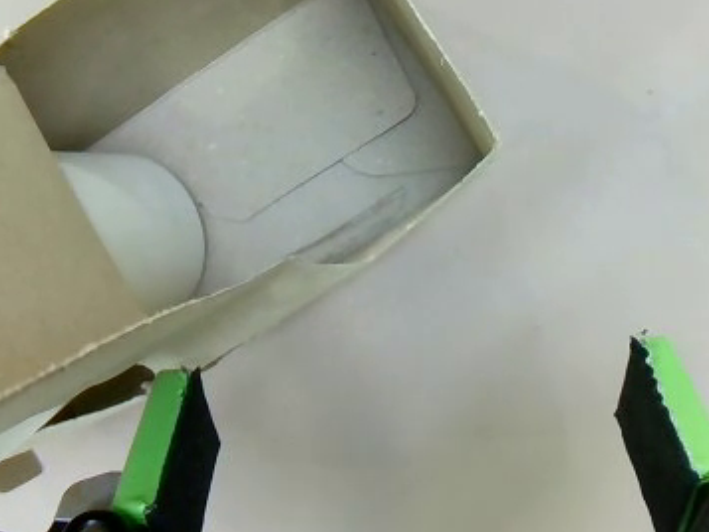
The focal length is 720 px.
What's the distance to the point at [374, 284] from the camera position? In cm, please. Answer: Roughly 24.6 cm from the viewpoint.
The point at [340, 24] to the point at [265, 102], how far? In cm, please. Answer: Roughly 3.8 cm in a straight line.
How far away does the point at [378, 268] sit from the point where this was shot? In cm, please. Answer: The depth is 24.6 cm.
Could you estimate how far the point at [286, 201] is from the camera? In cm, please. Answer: Somewhere near 25.0 cm.
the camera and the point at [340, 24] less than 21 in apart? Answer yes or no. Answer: yes
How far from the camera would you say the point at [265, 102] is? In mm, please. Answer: I'd say 250 mm.
